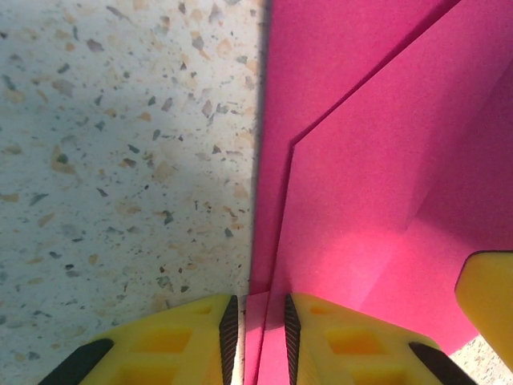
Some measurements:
Is the layered paper at (361, 192) positioned to the left or right of the gripper in this frame?
Right.
What is the projected distance from the fingertips to the layered paper at (361, 192) along the approach direction? A rough figure will do.
About 18 millimeters.
